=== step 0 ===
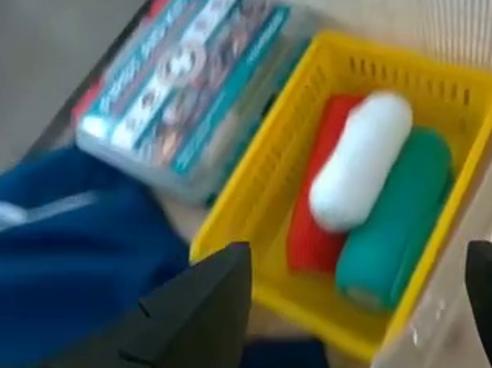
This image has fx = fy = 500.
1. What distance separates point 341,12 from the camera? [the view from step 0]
Roughly 308 millimetres.
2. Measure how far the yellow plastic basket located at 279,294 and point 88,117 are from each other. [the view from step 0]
It comes to 181 millimetres.
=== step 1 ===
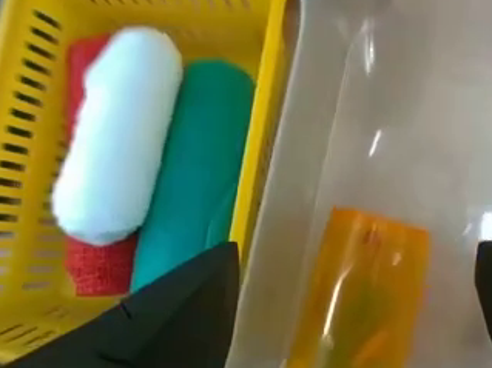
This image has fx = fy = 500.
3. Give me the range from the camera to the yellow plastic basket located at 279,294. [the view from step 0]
257 millimetres, roughly.
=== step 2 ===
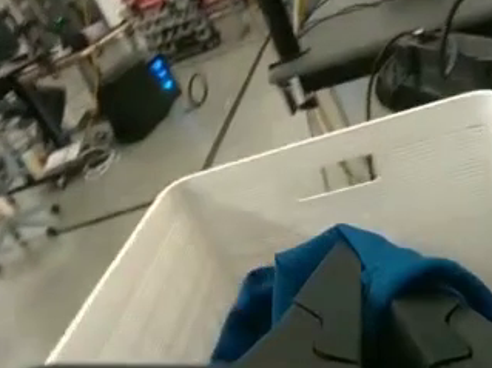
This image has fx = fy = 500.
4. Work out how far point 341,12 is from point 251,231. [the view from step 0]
Around 148 millimetres.
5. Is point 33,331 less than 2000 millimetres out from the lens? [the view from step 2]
No.
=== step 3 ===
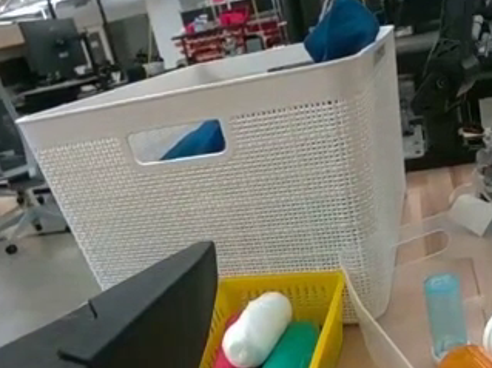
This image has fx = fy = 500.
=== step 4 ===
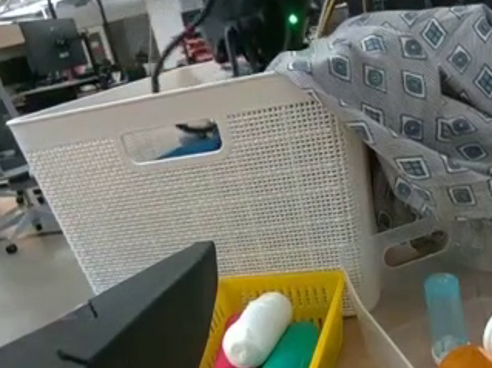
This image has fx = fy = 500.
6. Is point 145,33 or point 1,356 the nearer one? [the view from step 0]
Going with point 1,356.
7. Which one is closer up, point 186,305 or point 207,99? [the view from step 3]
Point 186,305 is the nearer one.
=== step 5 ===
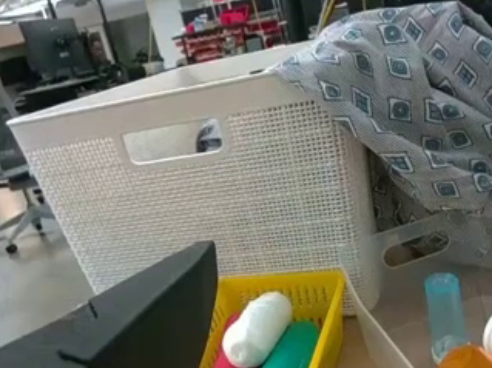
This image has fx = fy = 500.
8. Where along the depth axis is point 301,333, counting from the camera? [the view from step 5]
It's roughly 358 millimetres from the lens.
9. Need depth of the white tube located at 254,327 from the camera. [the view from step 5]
About 342 millimetres from the camera.
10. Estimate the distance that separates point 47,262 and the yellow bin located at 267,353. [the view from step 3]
It comes to 3159 millimetres.
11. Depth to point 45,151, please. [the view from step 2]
The depth is 4325 millimetres.
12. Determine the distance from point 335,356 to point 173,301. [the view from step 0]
About 215 millimetres.
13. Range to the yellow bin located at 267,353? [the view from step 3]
It's about 338 millimetres away.
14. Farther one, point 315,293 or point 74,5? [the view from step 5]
Farther: point 74,5
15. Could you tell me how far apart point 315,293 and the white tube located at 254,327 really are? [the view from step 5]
It comes to 75 millimetres.
